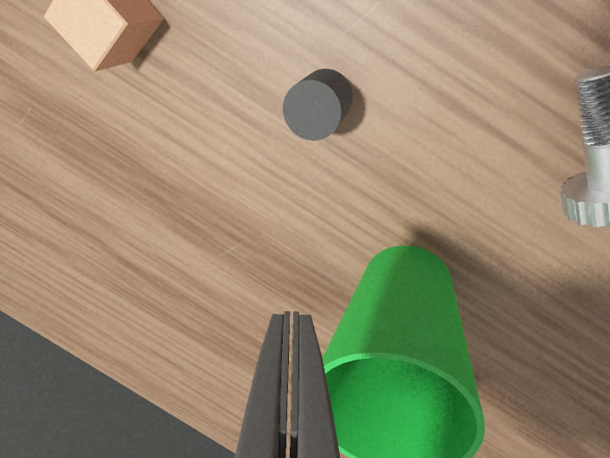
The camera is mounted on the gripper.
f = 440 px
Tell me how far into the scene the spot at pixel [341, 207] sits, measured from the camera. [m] 0.265
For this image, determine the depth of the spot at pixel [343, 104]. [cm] 21.0
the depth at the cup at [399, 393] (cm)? 24.0
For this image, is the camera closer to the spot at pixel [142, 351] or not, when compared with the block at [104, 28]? No.
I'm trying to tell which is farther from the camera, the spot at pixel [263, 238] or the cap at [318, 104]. spot at pixel [263, 238]
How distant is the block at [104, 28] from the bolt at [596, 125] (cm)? 23.1
